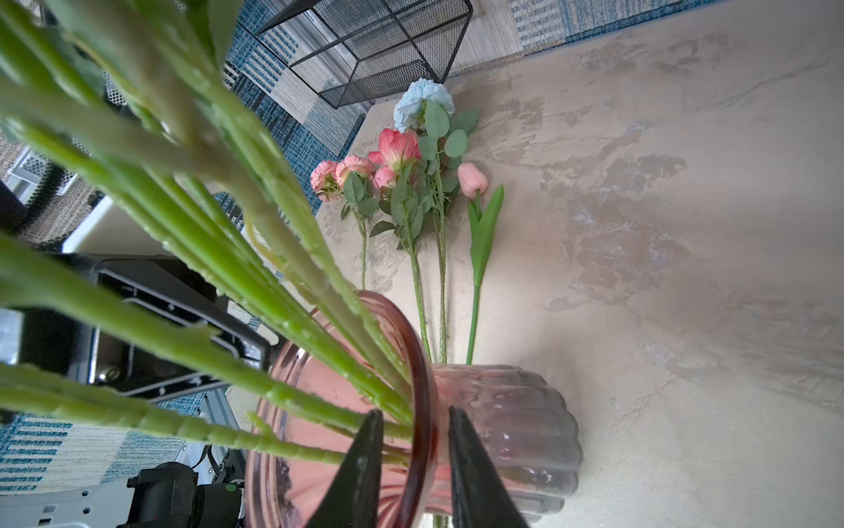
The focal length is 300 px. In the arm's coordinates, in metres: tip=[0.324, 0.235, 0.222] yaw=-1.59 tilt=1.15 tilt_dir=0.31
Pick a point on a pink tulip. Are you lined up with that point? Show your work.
Pink tulip: at (473, 180)
Going straight down, the gripper lands at: (419, 430)
Error right in the picture ~ -0.042 m (measured in the arm's xy plane; from this camera angle, the point appears right of the landing spot)
Error up in the picture ~ 0.287 m
Picture right, in the arm's axes = (cos(yaw), sin(yaw)) = (cos(-1.59), sin(-1.59)) = (-0.019, -1.000)
Picture up, in the arm's axes = (-sin(yaw), cos(yaw)) = (1.000, -0.019)
Move = error right * picture right + error up * picture up = -0.042 * (-0.019, -1.000) + 0.287 * (1.000, -0.019) = (0.288, 0.037) m
New position = tip + move = (0.324, 0.235) + (0.288, 0.037) = (0.612, 0.272) m
Distance to move = sqrt(0.288**2 + 0.037**2) = 0.290 m
Lined up (within 0.02 m)? 0.290 >= 0.02, so no
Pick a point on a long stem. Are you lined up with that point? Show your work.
Long stem: at (470, 353)
Going straight down, the gripper lands at: (419, 430)
Error right in the picture ~ -0.082 m (measured in the arm's xy plane; from this camera angle, the point appears right of the landing spot)
Error up in the picture ~ 0.090 m
Picture right, in the arm's axes = (cos(yaw), sin(yaw)) = (cos(-1.59), sin(-1.59)) = (-0.019, -1.000)
Picture up, in the arm's axes = (-sin(yaw), cos(yaw)) = (1.000, -0.019)
Move = error right * picture right + error up * picture up = -0.082 * (-0.019, -1.000) + 0.090 * (1.000, -0.019) = (0.092, 0.080) m
New position = tip + move = (0.324, 0.235) + (0.092, 0.080) = (0.416, 0.315) m
Distance to move = sqrt(0.092**2 + 0.080**2) = 0.122 m
Lined up (within 0.02 m)? 0.122 >= 0.02, so no
